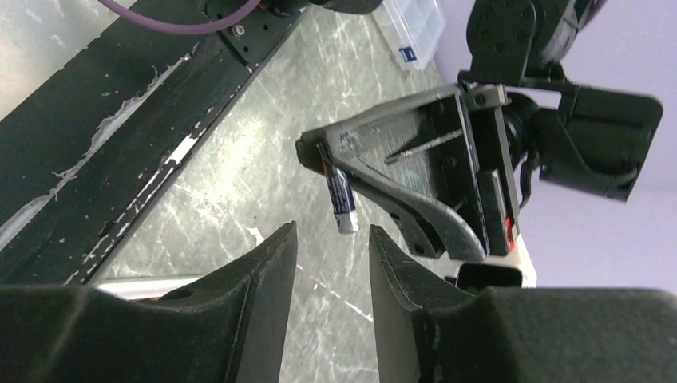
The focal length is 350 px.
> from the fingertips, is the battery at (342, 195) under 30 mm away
Yes
